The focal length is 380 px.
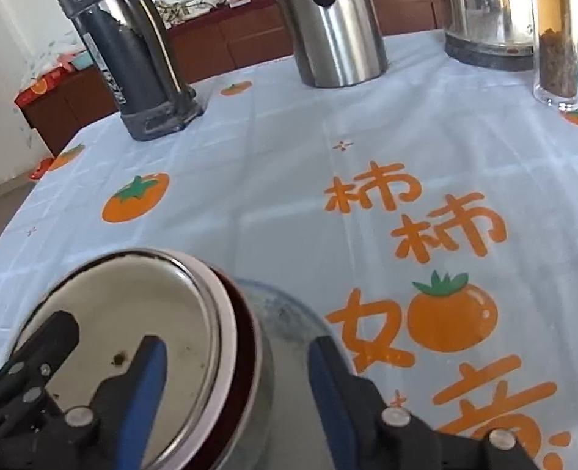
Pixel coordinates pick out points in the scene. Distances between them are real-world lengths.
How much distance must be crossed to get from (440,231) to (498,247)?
0.04 meters

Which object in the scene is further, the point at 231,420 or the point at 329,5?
the point at 329,5

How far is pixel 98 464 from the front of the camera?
56 millimetres

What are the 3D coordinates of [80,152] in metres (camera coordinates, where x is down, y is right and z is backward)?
(-0.156, -0.374, -0.595)

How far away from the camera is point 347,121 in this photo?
0.40m

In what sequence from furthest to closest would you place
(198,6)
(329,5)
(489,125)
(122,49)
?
(198,6) > (122,49) > (329,5) > (489,125)

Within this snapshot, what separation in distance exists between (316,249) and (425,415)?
0.14 metres

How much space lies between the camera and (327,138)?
1.241 ft

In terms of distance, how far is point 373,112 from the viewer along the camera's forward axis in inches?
15.65

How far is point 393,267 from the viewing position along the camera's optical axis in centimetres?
24.0

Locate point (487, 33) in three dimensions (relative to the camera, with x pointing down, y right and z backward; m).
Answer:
(-0.274, 0.283, -0.409)

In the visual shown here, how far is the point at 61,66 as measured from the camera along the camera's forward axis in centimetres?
204.3

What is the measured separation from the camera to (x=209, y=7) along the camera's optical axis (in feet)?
6.45

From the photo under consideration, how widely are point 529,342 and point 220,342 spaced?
173 millimetres

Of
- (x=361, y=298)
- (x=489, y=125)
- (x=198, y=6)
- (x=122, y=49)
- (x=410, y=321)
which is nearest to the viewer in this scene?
(x=410, y=321)

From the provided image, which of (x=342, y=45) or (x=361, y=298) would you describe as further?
(x=342, y=45)

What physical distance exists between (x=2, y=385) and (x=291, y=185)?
10.95 inches

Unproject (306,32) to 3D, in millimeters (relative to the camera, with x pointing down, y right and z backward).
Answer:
(-264, 31, -440)

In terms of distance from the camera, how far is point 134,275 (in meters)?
0.15

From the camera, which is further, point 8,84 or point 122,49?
point 8,84

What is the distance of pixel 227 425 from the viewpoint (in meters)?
0.10

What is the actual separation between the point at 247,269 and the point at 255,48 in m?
2.04

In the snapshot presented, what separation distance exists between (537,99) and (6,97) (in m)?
3.55
